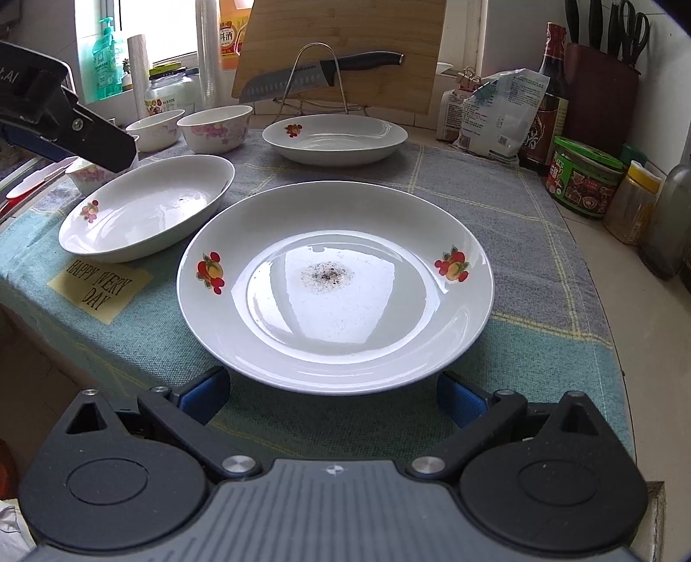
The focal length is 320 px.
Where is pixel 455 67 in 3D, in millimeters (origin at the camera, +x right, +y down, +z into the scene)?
(239, -454, 484)

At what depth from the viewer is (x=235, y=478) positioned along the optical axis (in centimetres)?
5.1

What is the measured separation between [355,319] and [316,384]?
0.059m

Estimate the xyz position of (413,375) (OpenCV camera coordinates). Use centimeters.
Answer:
(3.1, 3.1, 12.1)

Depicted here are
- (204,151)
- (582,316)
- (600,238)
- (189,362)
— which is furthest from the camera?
(204,151)

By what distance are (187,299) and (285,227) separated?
101mm

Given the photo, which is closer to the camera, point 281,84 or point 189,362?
point 189,362

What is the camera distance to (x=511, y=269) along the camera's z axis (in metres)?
0.221

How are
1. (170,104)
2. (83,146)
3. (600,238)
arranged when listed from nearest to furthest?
(83,146) < (600,238) < (170,104)

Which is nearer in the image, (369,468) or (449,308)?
(369,468)

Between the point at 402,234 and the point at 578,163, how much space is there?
268 millimetres

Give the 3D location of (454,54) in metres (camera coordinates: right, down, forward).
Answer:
(0.235, -0.476, 0.466)

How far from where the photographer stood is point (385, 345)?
0.164 metres

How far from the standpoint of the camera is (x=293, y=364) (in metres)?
0.151

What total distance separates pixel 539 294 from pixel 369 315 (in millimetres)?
132

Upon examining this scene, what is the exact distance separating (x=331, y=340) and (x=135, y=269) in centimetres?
16.8

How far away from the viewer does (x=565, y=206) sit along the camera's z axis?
12.39 inches

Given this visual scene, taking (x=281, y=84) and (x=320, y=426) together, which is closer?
(x=320, y=426)

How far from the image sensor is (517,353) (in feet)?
0.543

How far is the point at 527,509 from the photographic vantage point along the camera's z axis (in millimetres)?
38

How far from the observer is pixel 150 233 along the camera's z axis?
0.244 m

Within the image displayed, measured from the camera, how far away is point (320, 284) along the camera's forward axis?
19.8 centimetres

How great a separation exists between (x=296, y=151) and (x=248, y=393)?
25.7cm
